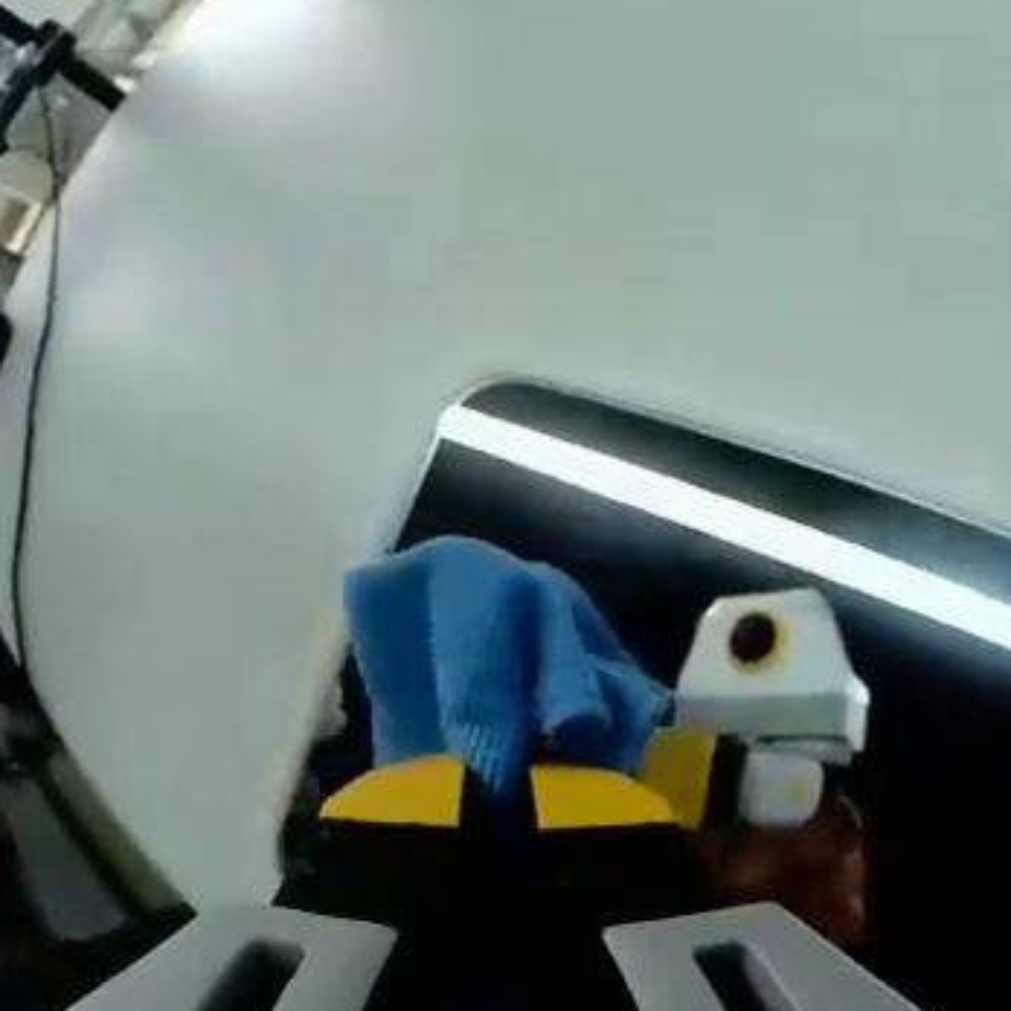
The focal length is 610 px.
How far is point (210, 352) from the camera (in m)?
0.224
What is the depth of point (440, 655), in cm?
11.3
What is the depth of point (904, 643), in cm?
9.9
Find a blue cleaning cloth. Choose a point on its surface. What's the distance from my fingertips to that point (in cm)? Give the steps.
Where the fingertips would meet: at (521, 732), depth: about 12.8 cm
Blue cleaning cloth: at (483, 649), depth: about 10.9 cm
Ahead = object depth - fingertip depth = 10.9 - 12.8 = -1.9 cm
Right of the fingertips: about -0.9 cm
Down from the fingertips: about -2.5 cm
Straight-line distance = sqrt(ahead^2 + right^2 + down^2) = sqrt((-1.9)^2 + (-0.9)^2 + (-2.5)^2) = 3.3 cm
